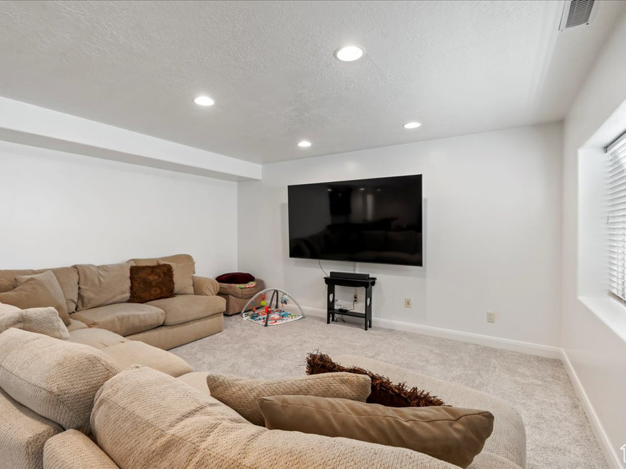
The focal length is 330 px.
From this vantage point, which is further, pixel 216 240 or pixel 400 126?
pixel 216 240

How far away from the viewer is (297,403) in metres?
0.77

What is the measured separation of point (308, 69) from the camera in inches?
87.3

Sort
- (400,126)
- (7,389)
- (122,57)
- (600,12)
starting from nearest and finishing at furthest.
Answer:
(7,389)
(600,12)
(122,57)
(400,126)

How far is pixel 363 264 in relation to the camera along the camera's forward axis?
4591 millimetres

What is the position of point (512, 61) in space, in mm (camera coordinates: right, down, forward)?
(1293, -1125, 2175)

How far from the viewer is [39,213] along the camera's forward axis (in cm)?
330

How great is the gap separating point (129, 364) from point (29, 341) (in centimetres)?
93

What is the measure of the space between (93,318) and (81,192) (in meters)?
1.61

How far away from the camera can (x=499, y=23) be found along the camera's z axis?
1.79 meters

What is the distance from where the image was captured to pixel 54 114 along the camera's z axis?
2.89 m

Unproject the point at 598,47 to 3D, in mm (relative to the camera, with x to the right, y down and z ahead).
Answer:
(1690, -1113, 2009)

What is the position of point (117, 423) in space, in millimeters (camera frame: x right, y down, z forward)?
(-456, 439, 737)

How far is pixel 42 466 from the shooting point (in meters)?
0.78

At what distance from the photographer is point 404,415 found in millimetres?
784

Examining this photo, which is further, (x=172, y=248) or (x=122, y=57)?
(x=172, y=248)

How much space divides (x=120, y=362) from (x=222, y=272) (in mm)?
3578

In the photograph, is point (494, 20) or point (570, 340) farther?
point (570, 340)

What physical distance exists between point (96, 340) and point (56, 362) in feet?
5.33

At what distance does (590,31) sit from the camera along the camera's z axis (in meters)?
1.86

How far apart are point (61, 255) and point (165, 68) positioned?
8.48 feet

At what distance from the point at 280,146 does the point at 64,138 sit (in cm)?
232

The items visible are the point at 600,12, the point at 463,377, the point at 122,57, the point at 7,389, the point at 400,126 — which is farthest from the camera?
the point at 400,126
